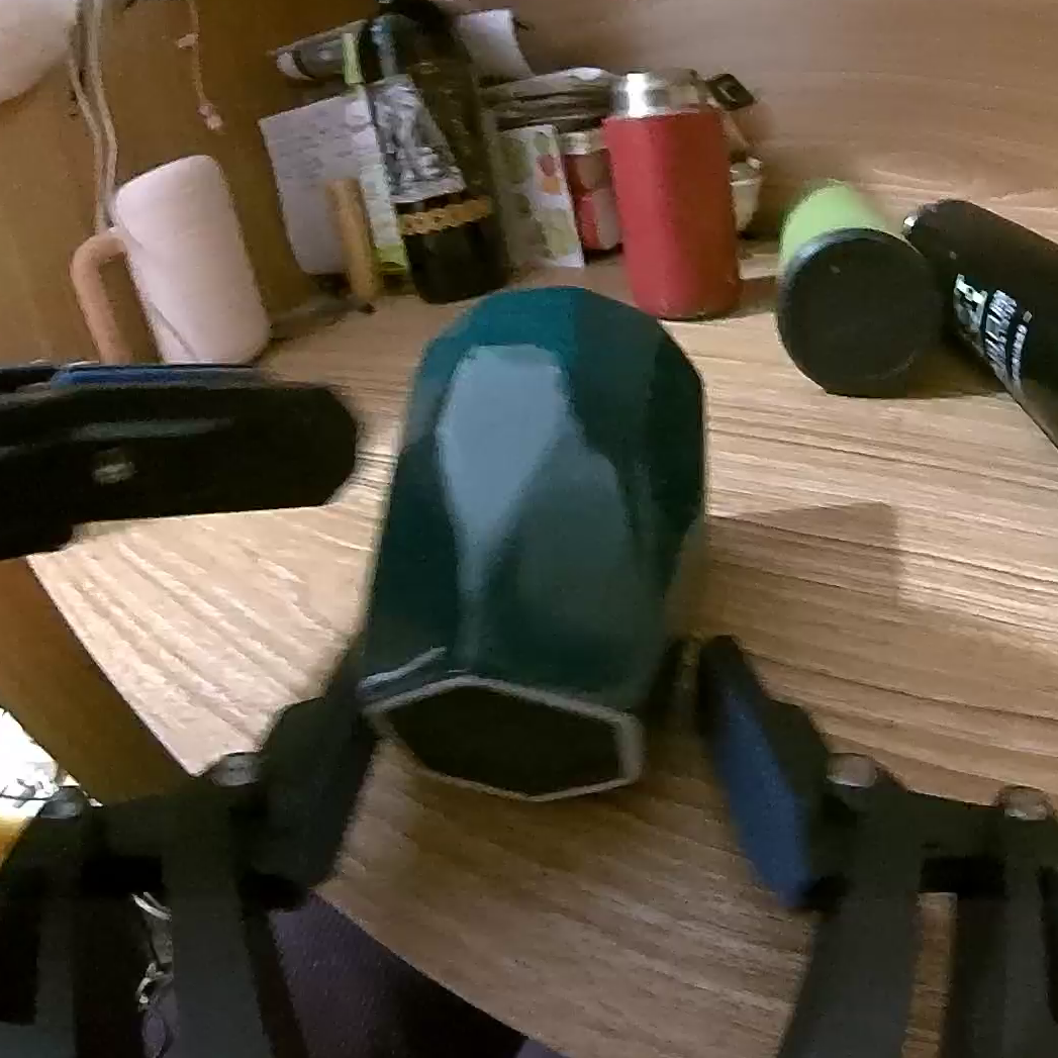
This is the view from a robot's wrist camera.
The dark teal faceted cup is approximately 2.0 inches in width.
Of the pink mug and the dark teal faceted cup, the camera is closer to the dark teal faceted cup.
In the real scene, the dark teal faceted cup seen at (541, 510) and the pink mug seen at (188, 268) are separated by 14.4 inches, point to point.
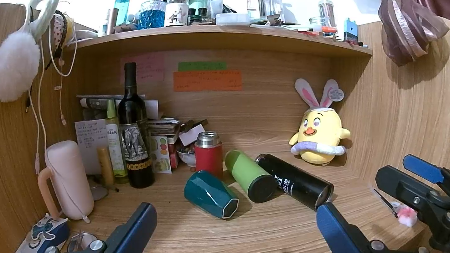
Of the yellow chick plush and the green cup seen at (250, 177), the camera is closer to the green cup.
In the real scene, the red flask seen at (208, 155) and the green cup seen at (250, 177) are separated by 3.9 inches, point to point.
